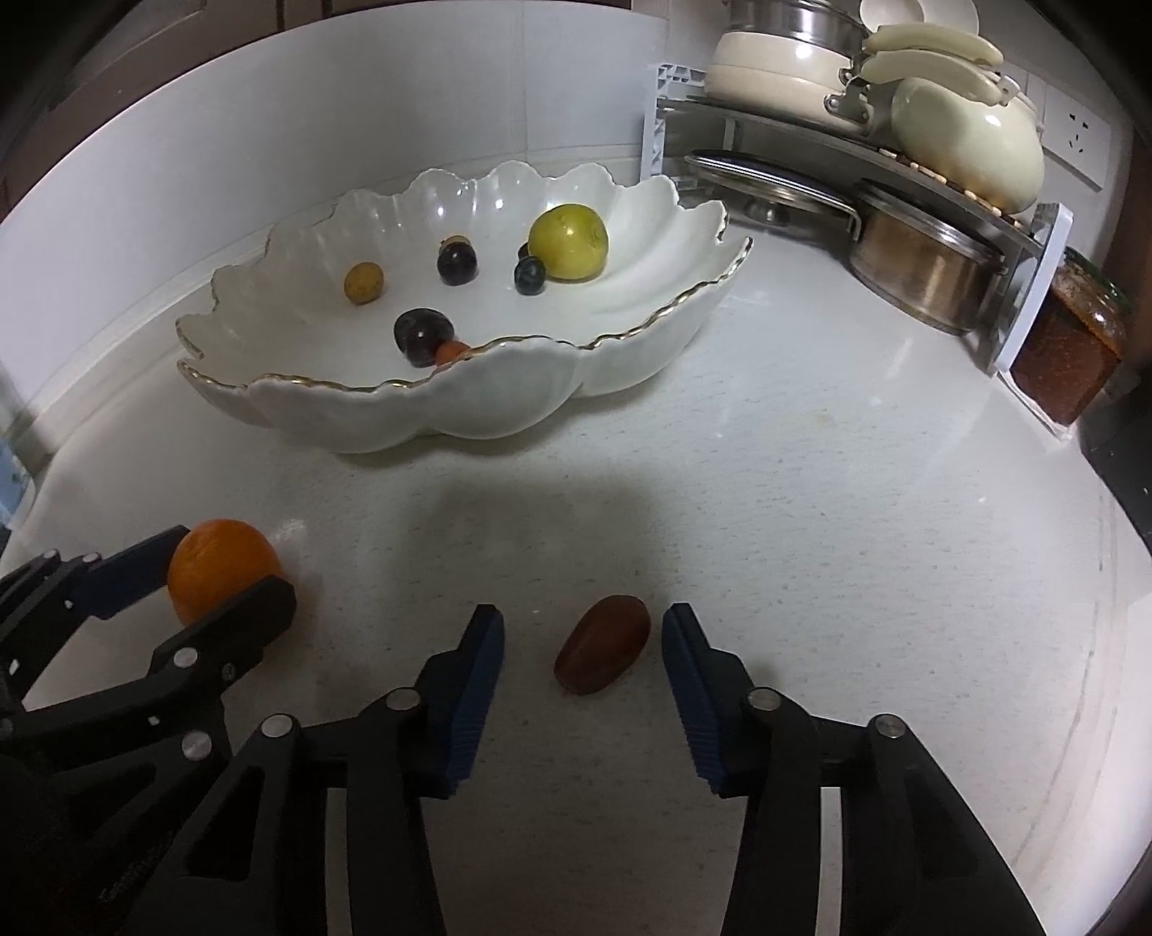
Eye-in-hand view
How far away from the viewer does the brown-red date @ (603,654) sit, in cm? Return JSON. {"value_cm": 11.2}
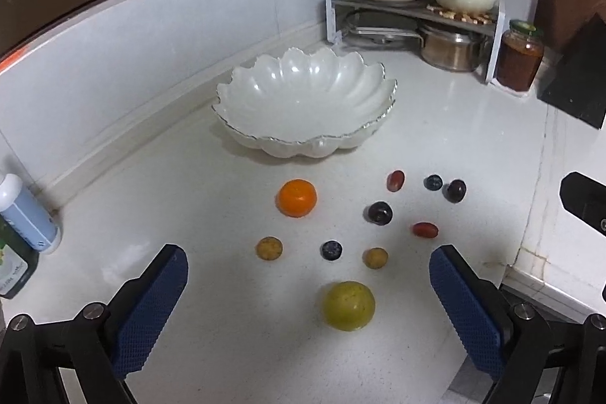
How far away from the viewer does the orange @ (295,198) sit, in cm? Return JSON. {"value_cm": 34.5}
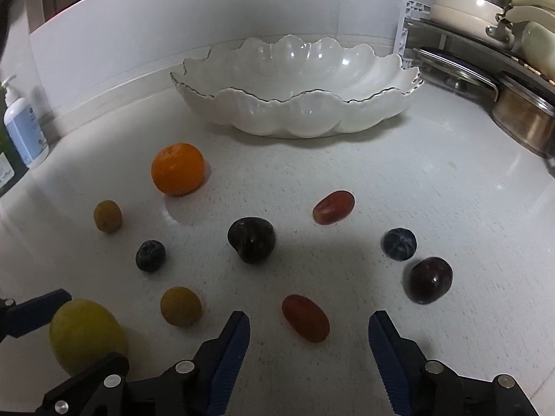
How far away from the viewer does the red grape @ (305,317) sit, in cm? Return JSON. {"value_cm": 12.8}
